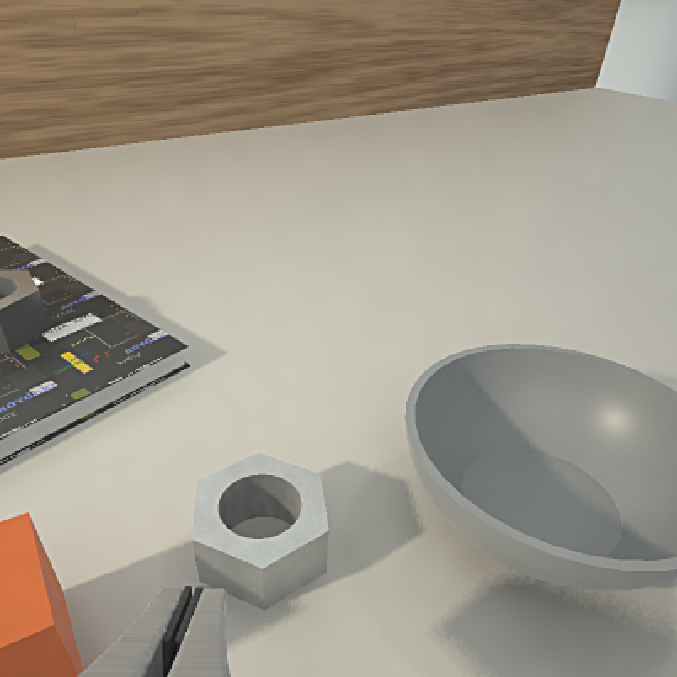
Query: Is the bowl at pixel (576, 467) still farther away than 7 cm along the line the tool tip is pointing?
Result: Yes.
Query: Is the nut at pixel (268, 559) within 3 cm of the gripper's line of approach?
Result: Yes.
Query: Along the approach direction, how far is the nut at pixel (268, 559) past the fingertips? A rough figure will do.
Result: In the pointing direction, the distance still to close between the jaws and the nut at pixel (268, 559) is 4 cm.
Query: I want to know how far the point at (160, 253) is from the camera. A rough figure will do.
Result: The z-distance from the camera to the point at (160, 253) is 35 cm.
